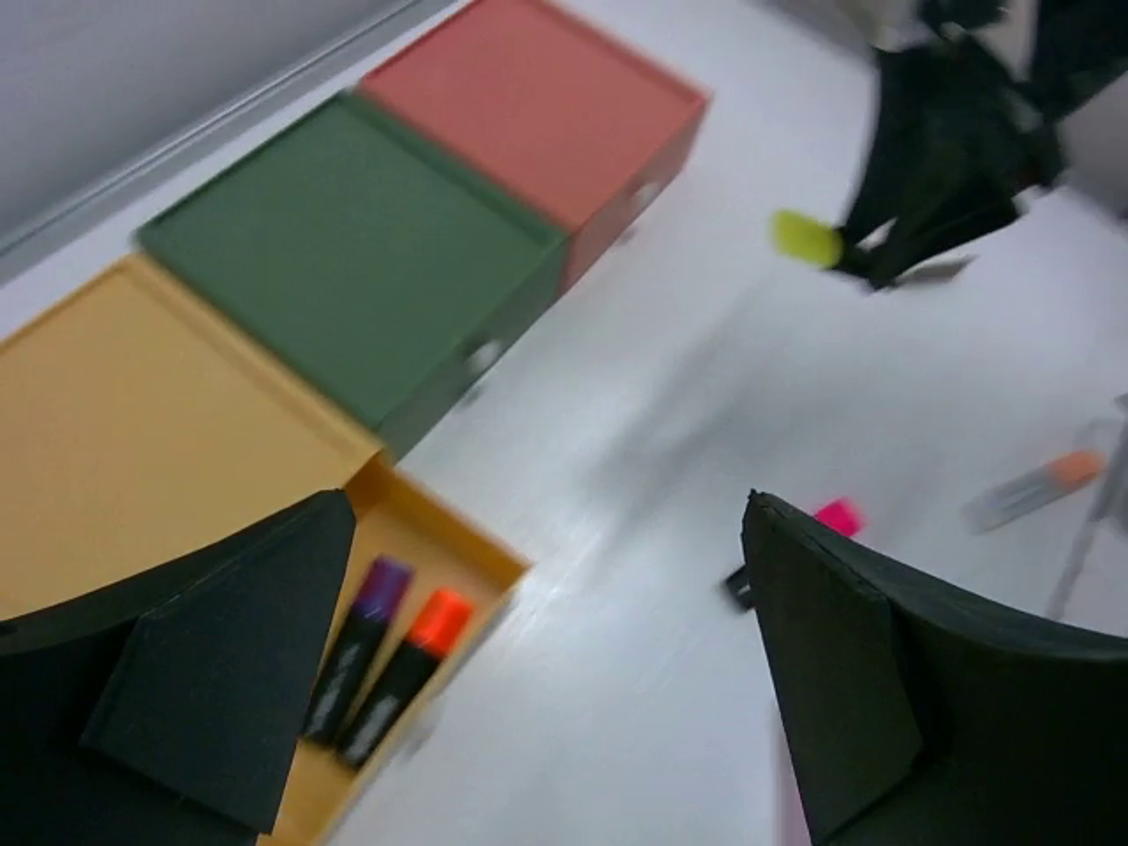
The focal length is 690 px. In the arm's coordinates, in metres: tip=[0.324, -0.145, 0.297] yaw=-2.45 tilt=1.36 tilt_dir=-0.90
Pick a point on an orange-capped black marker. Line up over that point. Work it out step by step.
Orange-capped black marker: at (436, 630)
Where the gripper would land: (505, 688)
Error right in the image ≈ -0.041 m
Error up in the image ≈ 0.029 m
Image right, in the arm's axes = (cos(yaw), sin(yaw)) = (cos(-2.45), sin(-2.45)) = (-0.770, -0.638)
Image up, in the arm's axes = (-sin(yaw), cos(yaw)) = (0.638, -0.770)
Move = error right * image right + error up * image up = -0.041 * (-0.770, -0.638) + 0.029 * (0.638, -0.770) = (0.050, 0.004) m
Goal = tip + move = (0.324, -0.145) + (0.050, 0.004) = (0.374, -0.141) m
Length of the move = sqrt(0.050^2 + 0.004^2) = 0.050 m
Lined up before moving (within 0.02 m)? 0.050 >= 0.02, so no
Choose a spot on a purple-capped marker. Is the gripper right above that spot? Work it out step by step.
Purple-capped marker: at (378, 600)
Where the gripper would land: (505, 688)
Error right in the image ≈ -0.075 m
Error up in the image ≈ 0.044 m
Image right, in the arm's axes = (cos(yaw), sin(yaw)) = (cos(-2.45), sin(-2.45)) = (-0.770, -0.638)
Image up, in the arm's axes = (-sin(yaw), cos(yaw)) = (0.638, -0.770)
Move = error right * image right + error up * image up = -0.075 * (-0.770, -0.638) + 0.044 * (0.638, -0.770) = (0.086, 0.014) m
Goal = tip + move = (0.324, -0.145) + (0.086, 0.014) = (0.410, -0.131) m
Length of the move = sqrt(0.086^2 + 0.014^2) = 0.087 m
Lined up (within 0.02 m)? 0.087 >= 0.02, so no
